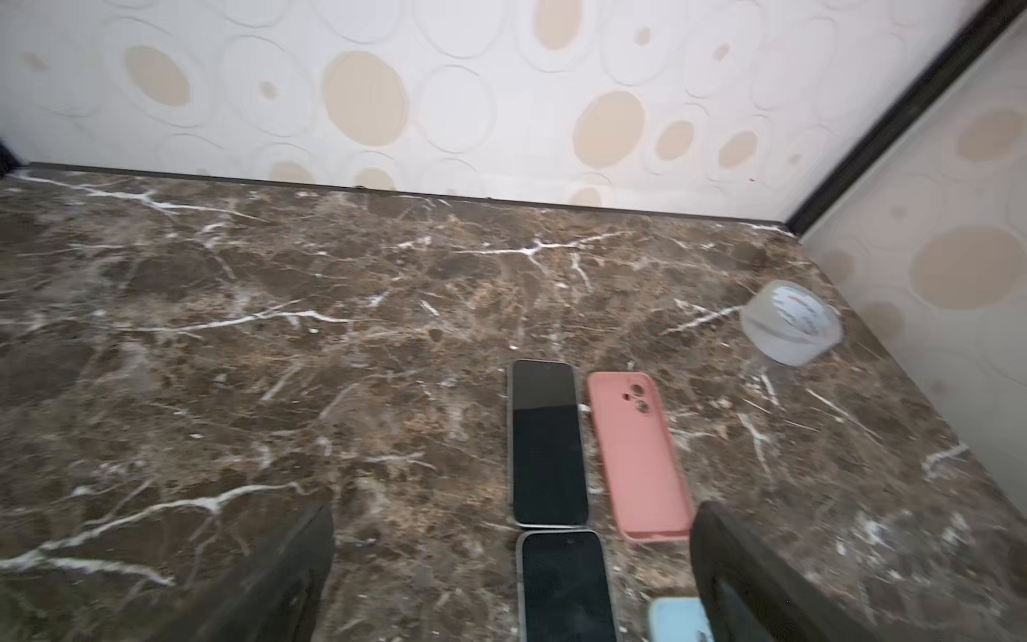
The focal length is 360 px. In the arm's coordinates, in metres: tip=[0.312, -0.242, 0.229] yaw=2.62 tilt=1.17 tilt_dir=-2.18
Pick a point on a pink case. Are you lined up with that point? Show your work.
Pink case: at (650, 498)
Spot straight below the gripper: (450, 596)
Gap right in the picture: about 0.172 m
Gap up in the picture: about 0.069 m
Picture right, in the arm's axes = (cos(yaw), sin(yaw)) = (cos(2.62), sin(2.62)) = (-0.867, 0.498)
Picture up, in the arm's axes = (-sin(yaw), cos(yaw)) = (-0.498, -0.867)
Move = gap right * picture right + gap up * picture up = 0.172 * (-0.867, 0.498) + 0.069 * (-0.498, -0.867) = (-0.183, 0.026) m
New position = tip + move = (0.312, -0.242) + (-0.183, 0.026) = (0.129, -0.216) m
Length of the move = sqrt((-0.183)^2 + 0.026^2) = 0.185 m
Lined up (within 0.02 m)? 0.185 >= 0.02, so no
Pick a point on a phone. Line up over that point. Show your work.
Phone: at (547, 453)
Spot straight below the gripper: (450, 596)
Gap right in the picture: about 0.077 m
Gap up in the picture: about 0.099 m
Picture right, in the arm's axes = (cos(yaw), sin(yaw)) = (cos(2.62), sin(2.62)) = (-0.867, 0.498)
Picture up, in the arm's axes = (-sin(yaw), cos(yaw)) = (-0.498, -0.867)
Move = gap right * picture right + gap up * picture up = 0.077 * (-0.867, 0.498) + 0.099 * (-0.498, -0.867) = (-0.116, -0.047) m
New position = tip + move = (0.312, -0.242) + (-0.116, -0.047) = (0.196, -0.289) m
Length of the move = sqrt((-0.116)^2 + (-0.047)^2) = 0.125 m
Lined up before moving (within 0.02 m)? 0.125 >= 0.02, so no
